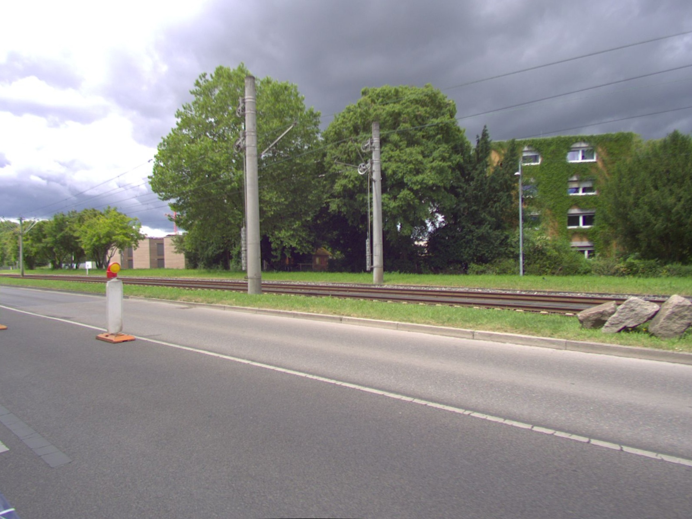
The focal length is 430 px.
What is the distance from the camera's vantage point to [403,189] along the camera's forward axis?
98.6 feet

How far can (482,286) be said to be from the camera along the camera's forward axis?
1901cm

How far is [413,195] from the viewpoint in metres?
29.5

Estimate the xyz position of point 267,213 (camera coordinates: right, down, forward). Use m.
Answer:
(-7.15, -4.05, 38.33)

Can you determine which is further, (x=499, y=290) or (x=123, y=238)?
(x=123, y=238)

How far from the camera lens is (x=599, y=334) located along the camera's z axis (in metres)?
7.34

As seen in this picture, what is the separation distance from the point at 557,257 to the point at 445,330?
941 inches

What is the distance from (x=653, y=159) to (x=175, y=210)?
3484cm

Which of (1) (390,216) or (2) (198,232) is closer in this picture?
(1) (390,216)

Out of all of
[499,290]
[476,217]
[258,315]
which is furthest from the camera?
[476,217]

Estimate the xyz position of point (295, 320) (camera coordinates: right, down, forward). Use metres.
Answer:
(-1.27, 1.46, 10.65)

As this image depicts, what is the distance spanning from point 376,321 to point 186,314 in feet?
18.8

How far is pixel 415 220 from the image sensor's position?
31188 millimetres

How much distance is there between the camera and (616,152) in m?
36.0

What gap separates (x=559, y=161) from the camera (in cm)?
3651

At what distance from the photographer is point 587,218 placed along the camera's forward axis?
133ft

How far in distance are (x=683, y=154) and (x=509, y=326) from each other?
23.5 meters

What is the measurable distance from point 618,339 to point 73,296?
20983mm

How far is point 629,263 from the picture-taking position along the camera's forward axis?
88.2ft

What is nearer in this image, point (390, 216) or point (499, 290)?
point (499, 290)

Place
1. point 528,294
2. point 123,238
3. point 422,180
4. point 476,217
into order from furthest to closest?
1. point 123,238
2. point 476,217
3. point 422,180
4. point 528,294

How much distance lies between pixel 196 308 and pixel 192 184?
70.6ft

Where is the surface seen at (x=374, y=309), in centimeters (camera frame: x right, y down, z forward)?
(66, 117, 1043)
